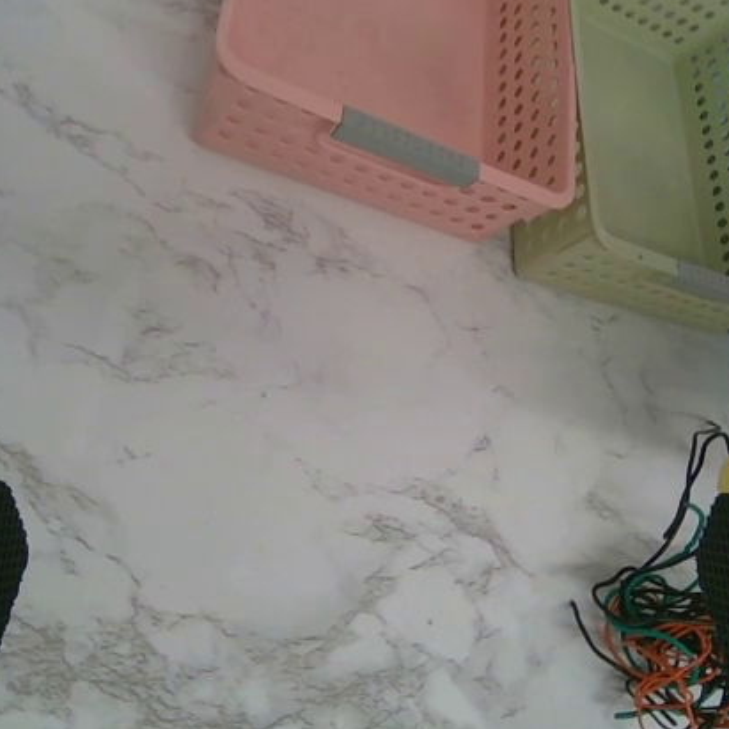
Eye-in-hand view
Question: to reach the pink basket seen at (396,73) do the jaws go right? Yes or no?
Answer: yes

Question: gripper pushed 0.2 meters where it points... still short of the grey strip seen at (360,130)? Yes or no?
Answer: yes

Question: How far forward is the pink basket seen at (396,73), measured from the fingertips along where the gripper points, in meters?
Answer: 0.416 meters

